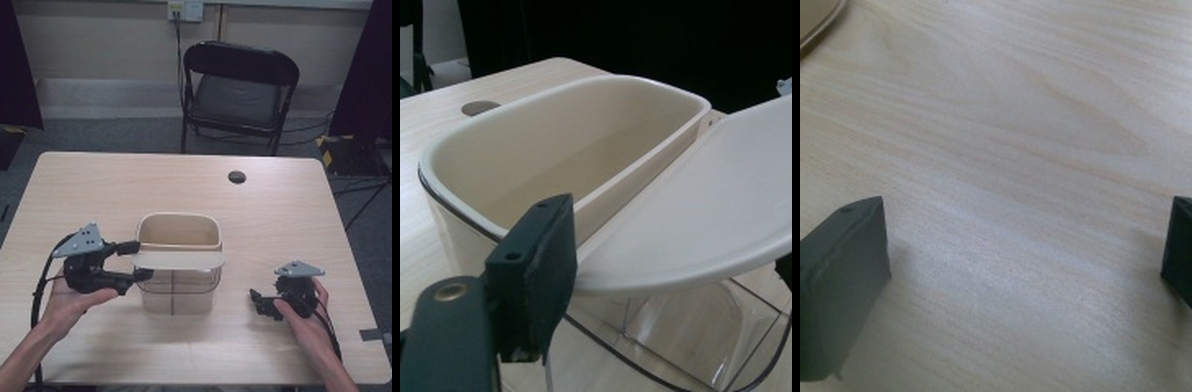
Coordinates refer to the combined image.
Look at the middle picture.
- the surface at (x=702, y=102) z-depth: 20.9 cm
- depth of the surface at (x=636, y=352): 22.7 cm
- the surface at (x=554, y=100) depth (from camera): 20.2 cm
